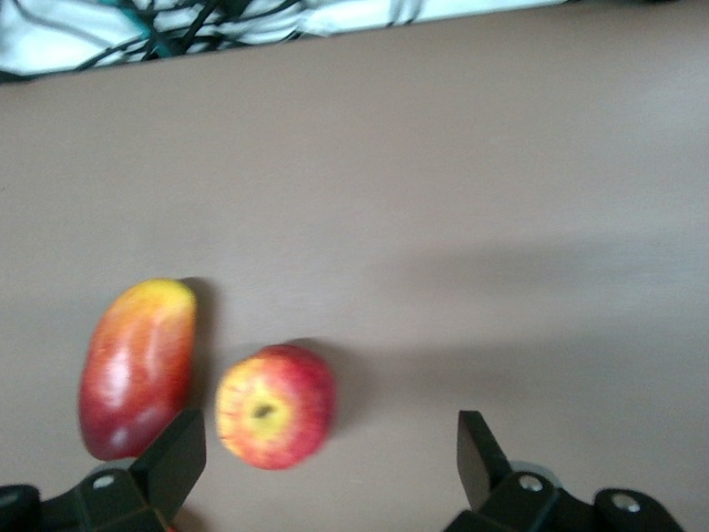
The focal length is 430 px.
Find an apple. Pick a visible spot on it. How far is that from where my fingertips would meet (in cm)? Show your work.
Where the fingertips would meet: at (331, 433), depth ≈ 16.4 cm
Apple: at (274, 416), depth ≈ 23.6 cm
Ahead = object depth - fingertip depth = 23.6 - 16.4 = 7.2 cm
Right of the fingertips ≈ -3.6 cm
Down from the fingertips ≈ 1.8 cm
Straight-line distance = sqrt(ahead^2 + right^2 + down^2) = sqrt(7.2^2 + (-3.6)^2 + 1.8^2) = 8.2 cm
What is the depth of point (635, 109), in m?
0.283
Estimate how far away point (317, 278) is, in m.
0.299
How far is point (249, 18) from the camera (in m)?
0.313
